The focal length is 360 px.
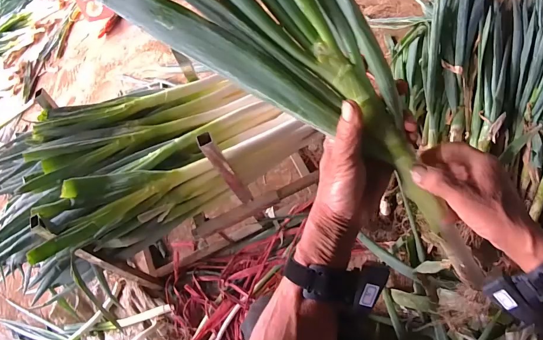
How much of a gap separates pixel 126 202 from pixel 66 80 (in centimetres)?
119.9

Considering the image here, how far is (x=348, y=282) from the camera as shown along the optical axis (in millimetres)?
354

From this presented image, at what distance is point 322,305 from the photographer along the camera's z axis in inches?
13.46

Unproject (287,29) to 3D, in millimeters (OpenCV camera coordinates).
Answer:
(12, -125, 307)

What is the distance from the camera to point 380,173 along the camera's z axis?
1.175 ft

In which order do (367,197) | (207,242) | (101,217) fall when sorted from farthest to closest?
(207,242), (101,217), (367,197)

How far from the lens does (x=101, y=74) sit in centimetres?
141.7

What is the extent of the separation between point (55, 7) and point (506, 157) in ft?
7.788

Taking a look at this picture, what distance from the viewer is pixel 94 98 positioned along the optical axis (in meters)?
1.375

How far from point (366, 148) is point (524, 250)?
0.588 ft

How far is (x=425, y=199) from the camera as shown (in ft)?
1.209

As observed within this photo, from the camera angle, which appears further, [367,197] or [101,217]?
[101,217]

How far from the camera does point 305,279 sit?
0.346 metres

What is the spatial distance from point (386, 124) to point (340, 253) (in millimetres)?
137

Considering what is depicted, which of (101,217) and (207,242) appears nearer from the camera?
(101,217)

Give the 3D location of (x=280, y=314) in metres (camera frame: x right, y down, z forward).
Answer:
(0.003, 0.144, 0.342)

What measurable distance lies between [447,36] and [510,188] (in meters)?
0.753

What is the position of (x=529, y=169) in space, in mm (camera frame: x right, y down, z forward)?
(613, 21, 712)

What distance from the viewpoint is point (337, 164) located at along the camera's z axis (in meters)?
0.330

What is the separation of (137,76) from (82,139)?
72.6 centimetres

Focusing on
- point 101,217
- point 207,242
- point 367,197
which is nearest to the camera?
point 367,197

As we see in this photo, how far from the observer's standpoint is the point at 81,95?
55.62 inches
